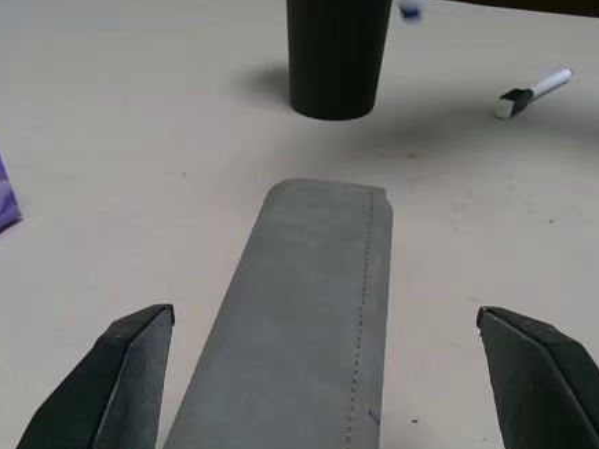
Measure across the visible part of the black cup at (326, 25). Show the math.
Physical size ≈ 6.3 cm
Opposite edges: (287, 25), (387, 25)
Size in the image = 387 − 287 = 100 px
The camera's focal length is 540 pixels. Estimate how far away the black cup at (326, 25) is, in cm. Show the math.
Depth = focal length × physical size / size in the image = 540 × 6.3 / 100 = 34.0 cm
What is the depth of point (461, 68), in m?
0.449
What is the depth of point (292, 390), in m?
0.155
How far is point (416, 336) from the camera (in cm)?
20.7
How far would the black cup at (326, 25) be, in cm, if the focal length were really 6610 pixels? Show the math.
Depth = focal length × physical size / size in the image = 6610 × 6.3 / 100 = 416.4 cm
